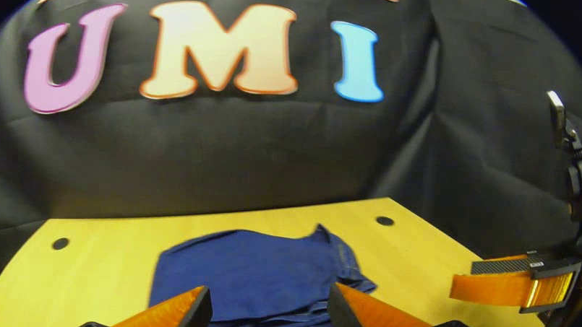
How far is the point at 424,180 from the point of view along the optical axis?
829 millimetres

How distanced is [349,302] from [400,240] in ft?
1.497

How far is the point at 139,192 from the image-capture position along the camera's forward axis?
46.3 centimetres

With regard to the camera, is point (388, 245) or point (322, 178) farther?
point (322, 178)

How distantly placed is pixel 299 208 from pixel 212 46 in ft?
1.673

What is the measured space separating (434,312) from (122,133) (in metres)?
0.733

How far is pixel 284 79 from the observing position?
1.671 ft

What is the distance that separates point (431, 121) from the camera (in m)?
0.783

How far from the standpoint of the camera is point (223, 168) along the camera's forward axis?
0.519 m

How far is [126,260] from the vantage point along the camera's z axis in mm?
325

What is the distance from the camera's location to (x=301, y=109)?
0.550 m

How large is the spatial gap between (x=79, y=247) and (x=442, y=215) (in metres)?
1.179

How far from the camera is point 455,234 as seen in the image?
2.326ft

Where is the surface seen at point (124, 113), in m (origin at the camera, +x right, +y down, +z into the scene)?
(-0.350, -0.137, 0.395)

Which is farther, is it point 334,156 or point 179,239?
point 334,156

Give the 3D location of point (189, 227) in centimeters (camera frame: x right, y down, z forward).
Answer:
(-23.2, 16.2, 47.0)

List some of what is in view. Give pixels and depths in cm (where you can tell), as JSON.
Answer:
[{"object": "bench", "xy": [99, 268], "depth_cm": 27.9}, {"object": "jeans", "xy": [261, 279]}]

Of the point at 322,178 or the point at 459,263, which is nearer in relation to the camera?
the point at 459,263
